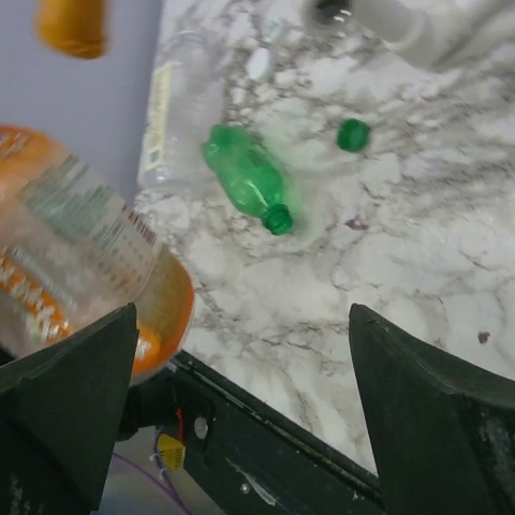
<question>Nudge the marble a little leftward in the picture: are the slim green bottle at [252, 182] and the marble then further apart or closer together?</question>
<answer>closer together</answer>
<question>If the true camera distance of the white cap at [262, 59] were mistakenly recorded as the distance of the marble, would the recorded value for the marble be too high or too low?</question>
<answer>too high</answer>
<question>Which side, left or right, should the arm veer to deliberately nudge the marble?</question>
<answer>right</answer>
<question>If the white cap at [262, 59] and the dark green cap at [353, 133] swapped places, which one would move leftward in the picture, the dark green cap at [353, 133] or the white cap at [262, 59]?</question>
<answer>the dark green cap</answer>
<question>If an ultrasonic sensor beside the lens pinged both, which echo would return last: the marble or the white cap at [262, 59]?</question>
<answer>the white cap</answer>
